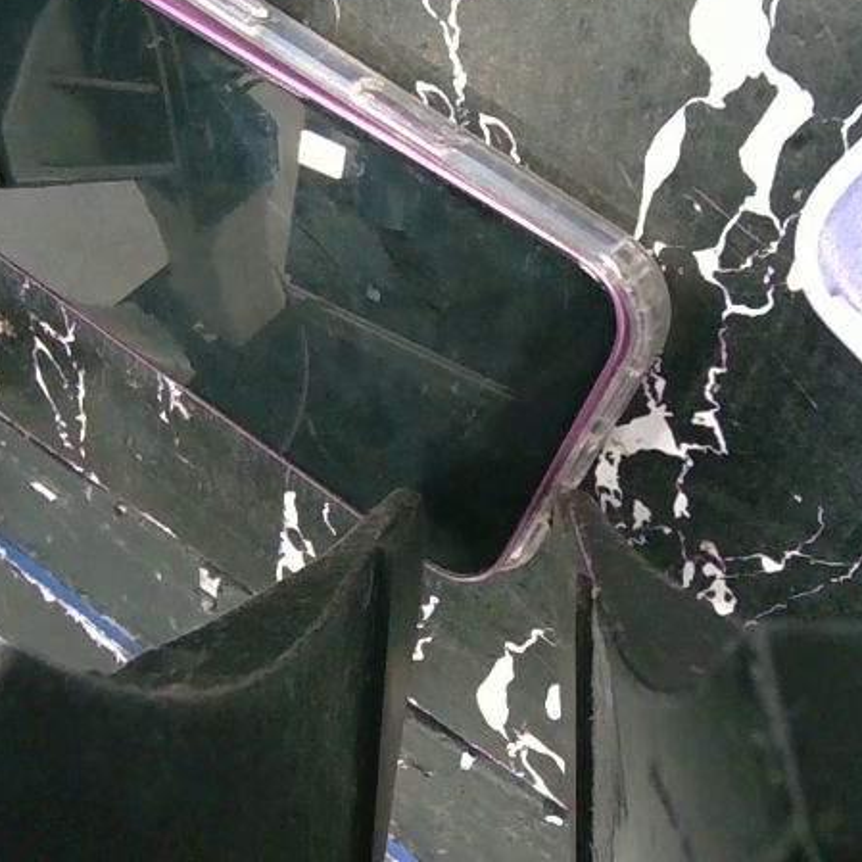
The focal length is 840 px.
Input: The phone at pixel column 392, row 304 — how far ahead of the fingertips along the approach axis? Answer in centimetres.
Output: About 2.4 cm
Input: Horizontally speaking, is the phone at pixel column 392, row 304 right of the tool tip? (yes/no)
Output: No
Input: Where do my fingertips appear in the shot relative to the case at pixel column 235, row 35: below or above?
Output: Below
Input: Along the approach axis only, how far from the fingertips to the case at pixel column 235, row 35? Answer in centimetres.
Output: About 5.1 cm
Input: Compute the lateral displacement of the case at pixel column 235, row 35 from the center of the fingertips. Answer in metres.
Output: Left by 0.039 m
